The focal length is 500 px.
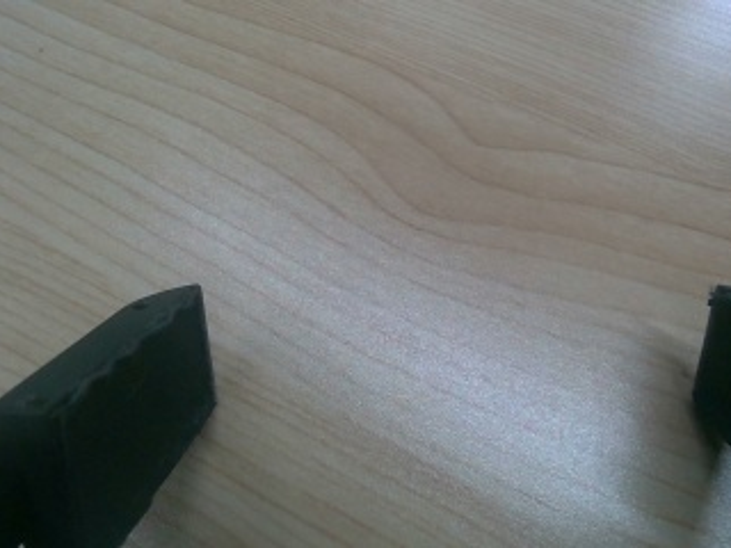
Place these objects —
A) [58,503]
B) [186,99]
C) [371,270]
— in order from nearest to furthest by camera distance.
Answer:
[58,503], [371,270], [186,99]

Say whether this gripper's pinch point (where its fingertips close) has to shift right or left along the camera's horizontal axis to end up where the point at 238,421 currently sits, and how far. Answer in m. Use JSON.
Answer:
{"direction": "left", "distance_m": 0.043}

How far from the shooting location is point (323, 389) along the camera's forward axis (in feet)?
0.323

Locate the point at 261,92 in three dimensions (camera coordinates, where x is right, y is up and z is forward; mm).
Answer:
(-27, 49, 135)

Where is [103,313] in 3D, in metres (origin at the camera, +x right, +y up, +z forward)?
(-0.055, -0.008, 0.109)

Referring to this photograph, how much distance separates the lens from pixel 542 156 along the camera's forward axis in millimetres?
119

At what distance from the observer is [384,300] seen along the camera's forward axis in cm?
10.6

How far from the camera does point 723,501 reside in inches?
3.29

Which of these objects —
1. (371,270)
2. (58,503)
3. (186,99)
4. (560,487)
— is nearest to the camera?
(58,503)

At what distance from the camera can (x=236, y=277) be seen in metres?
0.111

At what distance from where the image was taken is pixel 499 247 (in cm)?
10.9

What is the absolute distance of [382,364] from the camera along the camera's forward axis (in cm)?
10.0

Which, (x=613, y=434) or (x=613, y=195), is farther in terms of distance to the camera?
(x=613, y=195)

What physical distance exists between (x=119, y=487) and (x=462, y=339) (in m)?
0.064

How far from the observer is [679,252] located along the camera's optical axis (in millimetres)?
105

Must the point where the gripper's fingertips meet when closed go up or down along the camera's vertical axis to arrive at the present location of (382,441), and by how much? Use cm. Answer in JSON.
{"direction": "down", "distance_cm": 2.5}

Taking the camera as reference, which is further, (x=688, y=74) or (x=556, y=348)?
(x=688, y=74)

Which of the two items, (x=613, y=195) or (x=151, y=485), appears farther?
(x=613, y=195)

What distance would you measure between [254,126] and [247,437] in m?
0.077

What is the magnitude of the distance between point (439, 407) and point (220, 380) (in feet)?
0.143

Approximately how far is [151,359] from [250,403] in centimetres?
3.2

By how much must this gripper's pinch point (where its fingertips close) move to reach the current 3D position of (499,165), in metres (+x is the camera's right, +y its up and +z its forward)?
(0.014, 0.033, 0.008)

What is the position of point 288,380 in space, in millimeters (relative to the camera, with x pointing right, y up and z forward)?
(-15, -21, 100)

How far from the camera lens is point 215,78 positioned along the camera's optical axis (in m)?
0.139

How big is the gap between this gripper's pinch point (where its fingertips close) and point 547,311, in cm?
2.2

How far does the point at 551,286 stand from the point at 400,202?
39 mm

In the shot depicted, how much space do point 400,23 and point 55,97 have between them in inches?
3.79
